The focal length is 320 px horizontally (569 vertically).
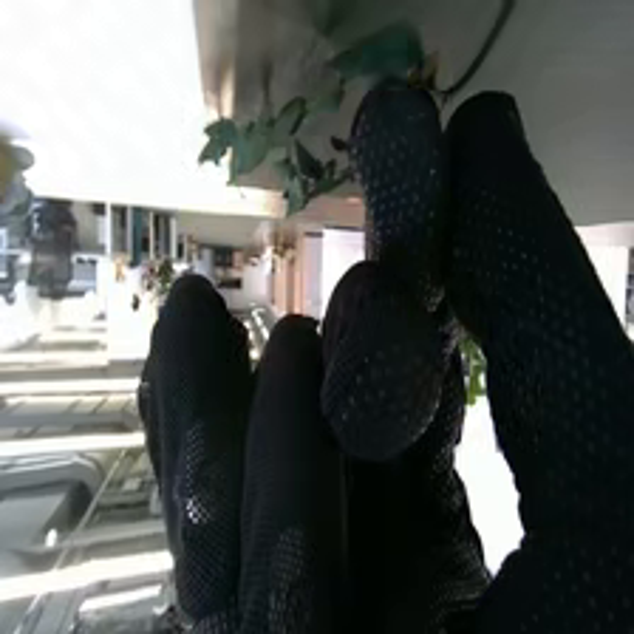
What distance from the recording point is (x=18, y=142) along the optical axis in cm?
18.5

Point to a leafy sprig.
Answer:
(256,145)
